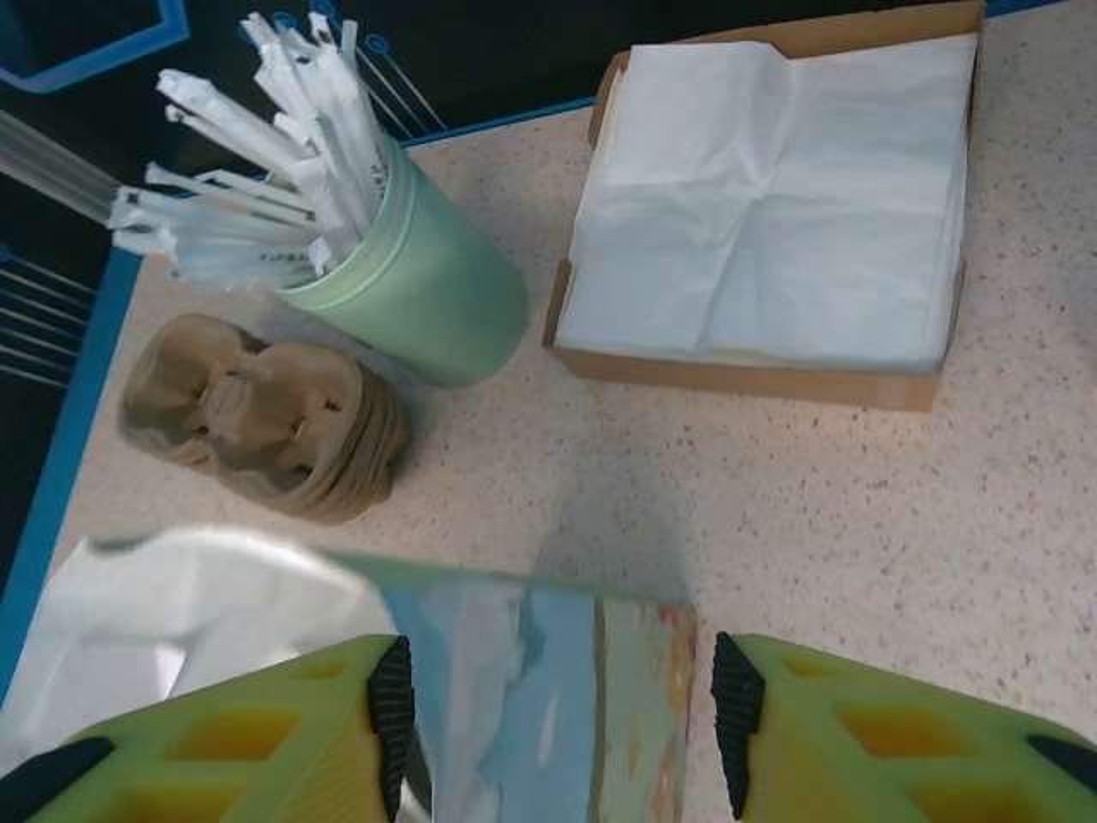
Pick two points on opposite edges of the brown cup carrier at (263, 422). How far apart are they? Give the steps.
Physical size ≈ 10.1 cm
Edges: (238, 491), (293, 341)
Size in pixels = √((293 - 238)² + (491 - 341)²) = 160 px
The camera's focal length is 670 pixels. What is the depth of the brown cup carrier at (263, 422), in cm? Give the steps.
Depth = focal length · physical size / size in pixels = 670 · 10.1 / 160 = 42.3 cm
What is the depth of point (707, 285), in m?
0.373
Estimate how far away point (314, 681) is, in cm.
7.6
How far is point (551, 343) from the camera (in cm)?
39.8
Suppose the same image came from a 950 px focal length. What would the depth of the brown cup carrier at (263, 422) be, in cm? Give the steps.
Depth = focal length · physical size / size in pixels = 950 · 10.1 / 160 = 60.0 cm
